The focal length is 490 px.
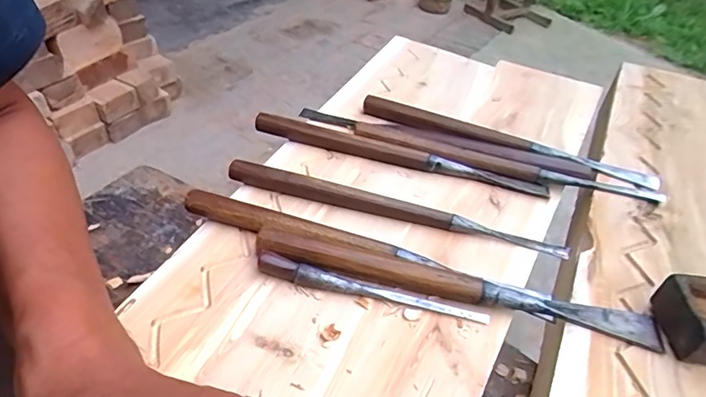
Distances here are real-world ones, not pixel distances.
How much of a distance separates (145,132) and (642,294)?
1.469 meters

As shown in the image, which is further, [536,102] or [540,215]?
[536,102]

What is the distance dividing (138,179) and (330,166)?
19.7 cm

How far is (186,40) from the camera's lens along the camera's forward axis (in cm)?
193.4

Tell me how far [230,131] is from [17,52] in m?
1.192

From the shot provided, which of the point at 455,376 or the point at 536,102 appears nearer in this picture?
the point at 455,376

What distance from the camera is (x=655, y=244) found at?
1.159 feet

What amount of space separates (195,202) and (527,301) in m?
0.229

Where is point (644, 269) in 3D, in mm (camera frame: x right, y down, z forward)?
(201, 49, 337)

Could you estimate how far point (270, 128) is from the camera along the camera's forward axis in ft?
1.401

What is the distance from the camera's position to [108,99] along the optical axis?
1369mm

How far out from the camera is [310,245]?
1.036 ft

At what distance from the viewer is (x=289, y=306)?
0.299m

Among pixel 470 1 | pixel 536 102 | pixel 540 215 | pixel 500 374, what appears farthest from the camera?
pixel 470 1

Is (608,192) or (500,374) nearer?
(500,374)

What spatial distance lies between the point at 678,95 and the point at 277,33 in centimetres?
176.9

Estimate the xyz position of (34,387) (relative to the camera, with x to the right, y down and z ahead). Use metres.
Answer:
(-0.123, 0.073, 0.189)

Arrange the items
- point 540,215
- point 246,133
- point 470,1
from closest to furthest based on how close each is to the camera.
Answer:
point 540,215, point 246,133, point 470,1

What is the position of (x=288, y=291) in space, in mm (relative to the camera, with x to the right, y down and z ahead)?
(-41, 58, 308)

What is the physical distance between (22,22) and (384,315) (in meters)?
0.283

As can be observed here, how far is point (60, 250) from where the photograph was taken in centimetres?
25.6

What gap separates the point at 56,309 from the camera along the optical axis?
0.711 feet

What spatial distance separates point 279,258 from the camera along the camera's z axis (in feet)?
1.015
